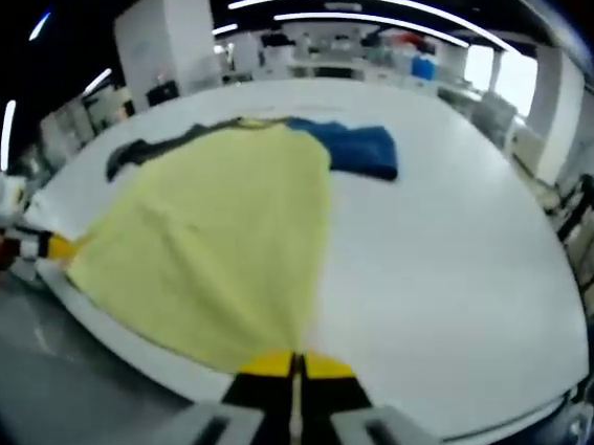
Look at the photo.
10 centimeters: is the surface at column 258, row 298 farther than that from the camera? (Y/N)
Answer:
Y
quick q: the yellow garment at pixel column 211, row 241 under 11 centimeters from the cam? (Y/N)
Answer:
N
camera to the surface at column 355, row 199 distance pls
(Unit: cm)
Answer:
22.9 centimeters
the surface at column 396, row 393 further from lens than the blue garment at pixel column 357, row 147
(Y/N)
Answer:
N
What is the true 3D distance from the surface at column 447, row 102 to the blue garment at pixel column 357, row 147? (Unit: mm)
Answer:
3150 millimeters
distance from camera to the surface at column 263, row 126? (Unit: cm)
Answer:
39.6 centimeters
